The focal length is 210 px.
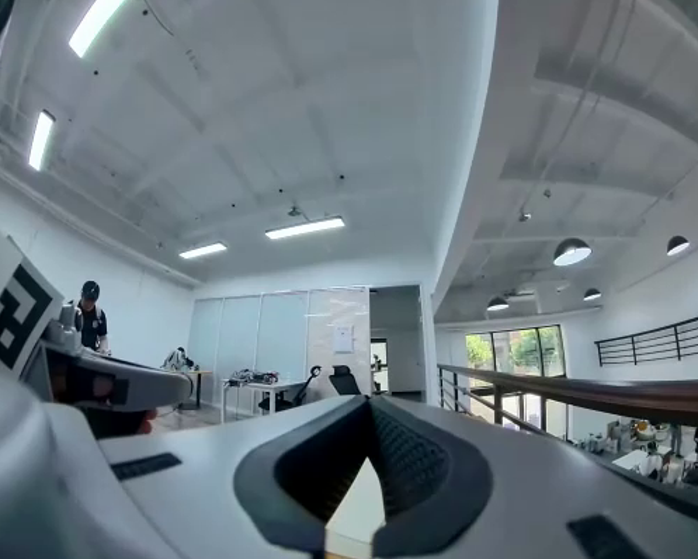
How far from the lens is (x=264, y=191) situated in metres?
3.263

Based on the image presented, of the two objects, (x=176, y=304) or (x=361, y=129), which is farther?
(x=176, y=304)

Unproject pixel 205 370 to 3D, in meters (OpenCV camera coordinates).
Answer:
(-3.077, 1.863, 3.858)

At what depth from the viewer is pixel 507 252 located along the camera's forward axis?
12.973 ft

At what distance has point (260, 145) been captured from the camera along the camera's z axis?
8.184 ft

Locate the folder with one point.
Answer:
[358,511]

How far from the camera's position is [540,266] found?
4261mm

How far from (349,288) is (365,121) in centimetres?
247.4

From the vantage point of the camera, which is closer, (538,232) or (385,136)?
(385,136)

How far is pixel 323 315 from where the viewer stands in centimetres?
357.8

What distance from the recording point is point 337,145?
251.1cm

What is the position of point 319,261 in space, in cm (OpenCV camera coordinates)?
(-55.6, -33.2, 396.9)

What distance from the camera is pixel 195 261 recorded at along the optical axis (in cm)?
486.6

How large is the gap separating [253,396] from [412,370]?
162.82 inches

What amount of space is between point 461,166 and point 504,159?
332 mm

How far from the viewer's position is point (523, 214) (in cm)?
228.4

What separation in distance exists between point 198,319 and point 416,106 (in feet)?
18.426

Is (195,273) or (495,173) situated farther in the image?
(195,273)
